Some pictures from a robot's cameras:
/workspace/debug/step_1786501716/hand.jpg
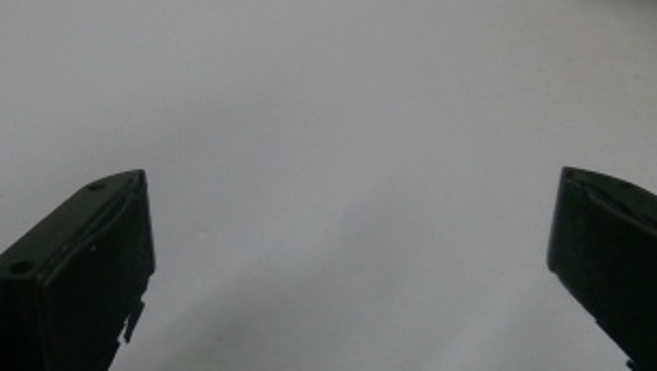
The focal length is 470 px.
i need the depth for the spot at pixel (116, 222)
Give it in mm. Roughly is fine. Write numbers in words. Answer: seventy-seven millimetres
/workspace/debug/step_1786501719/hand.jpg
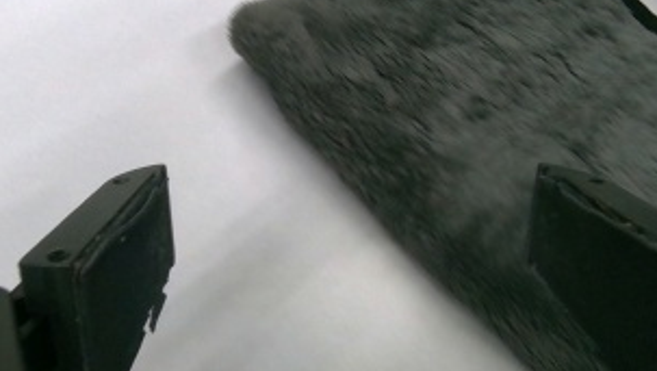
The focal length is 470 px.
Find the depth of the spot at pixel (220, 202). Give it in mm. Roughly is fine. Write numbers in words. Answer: one hundred fifty-four millimetres
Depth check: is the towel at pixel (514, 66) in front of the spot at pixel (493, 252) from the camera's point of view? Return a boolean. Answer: false
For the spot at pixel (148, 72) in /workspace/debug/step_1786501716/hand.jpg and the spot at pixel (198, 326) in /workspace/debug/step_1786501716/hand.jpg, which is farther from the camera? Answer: the spot at pixel (148, 72) in /workspace/debug/step_1786501716/hand.jpg
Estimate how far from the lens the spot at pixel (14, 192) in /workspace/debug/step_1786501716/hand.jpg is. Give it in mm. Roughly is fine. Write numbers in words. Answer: one hundred forty-five millimetres
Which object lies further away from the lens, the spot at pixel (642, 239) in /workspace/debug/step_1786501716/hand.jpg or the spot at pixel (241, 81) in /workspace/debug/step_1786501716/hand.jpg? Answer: the spot at pixel (241, 81) in /workspace/debug/step_1786501716/hand.jpg
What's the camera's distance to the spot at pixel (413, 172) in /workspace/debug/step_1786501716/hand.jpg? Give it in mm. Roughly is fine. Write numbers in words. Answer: one hundred seventy-four millimetres
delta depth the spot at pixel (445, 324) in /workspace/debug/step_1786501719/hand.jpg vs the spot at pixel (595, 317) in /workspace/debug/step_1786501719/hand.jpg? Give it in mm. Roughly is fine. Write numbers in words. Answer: sixty-nine millimetres
